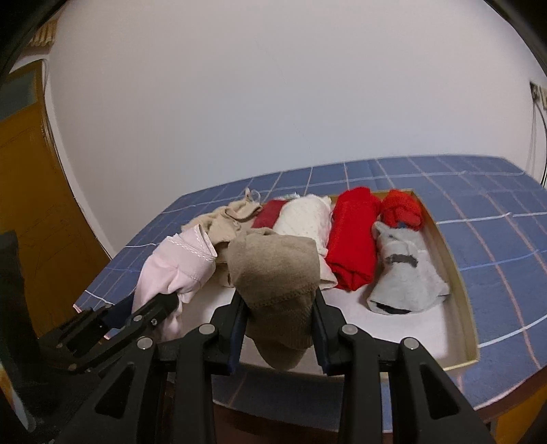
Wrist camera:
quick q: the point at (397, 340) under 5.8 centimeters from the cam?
Nope.
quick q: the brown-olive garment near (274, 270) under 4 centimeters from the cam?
Nope.
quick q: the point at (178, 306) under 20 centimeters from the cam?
Yep.
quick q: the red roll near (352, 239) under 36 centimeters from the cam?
Yep.
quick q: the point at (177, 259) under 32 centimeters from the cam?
Yep.
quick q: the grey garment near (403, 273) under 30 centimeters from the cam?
Yep.
